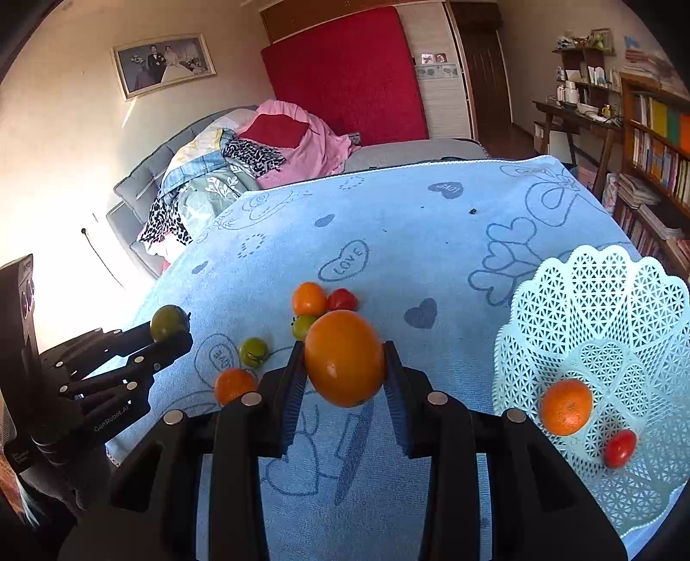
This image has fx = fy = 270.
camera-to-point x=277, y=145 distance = 1.57 m
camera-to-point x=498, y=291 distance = 0.23 m
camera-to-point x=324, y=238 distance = 0.39 m
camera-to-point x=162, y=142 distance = 1.51 m
